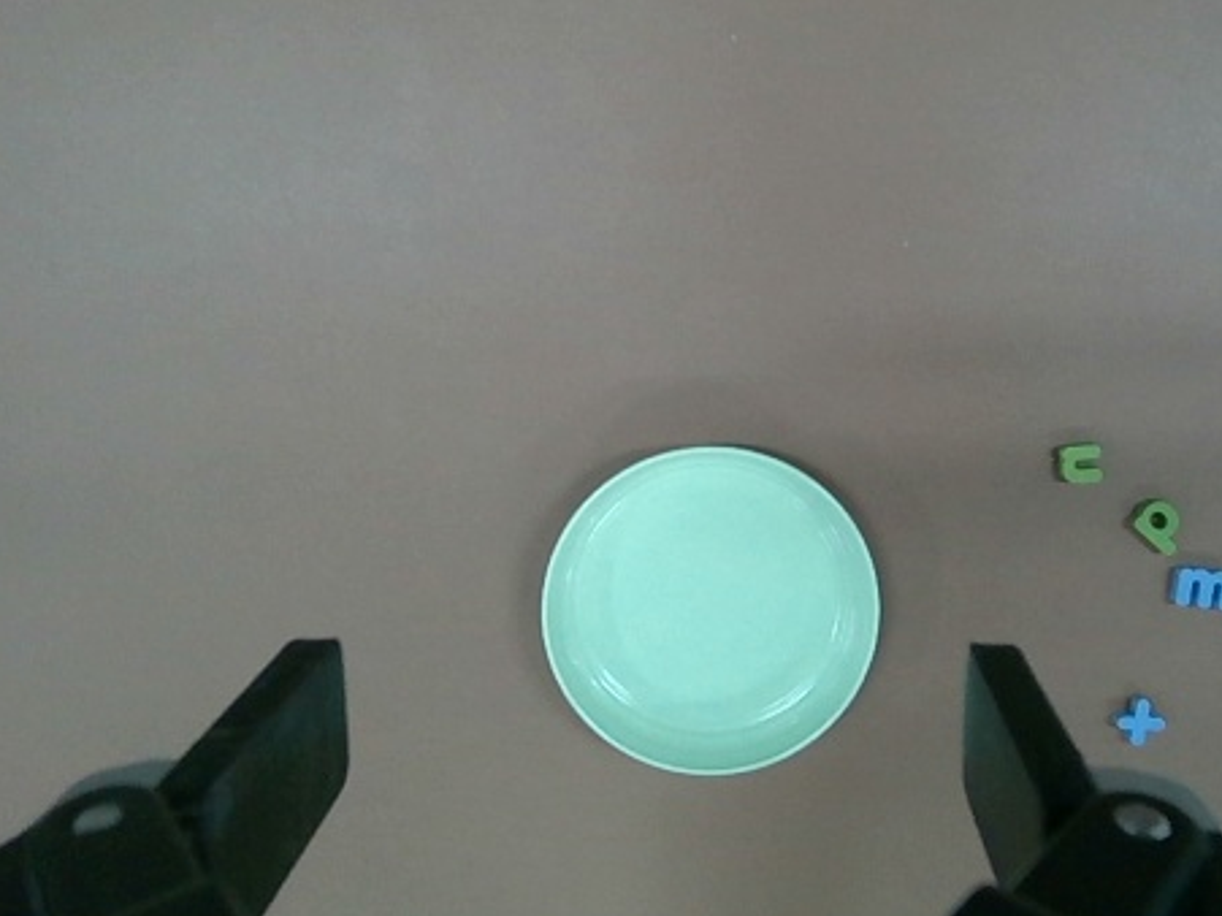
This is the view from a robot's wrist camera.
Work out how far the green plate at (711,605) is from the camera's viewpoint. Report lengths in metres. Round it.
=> 0.64 m
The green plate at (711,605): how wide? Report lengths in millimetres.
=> 202 mm
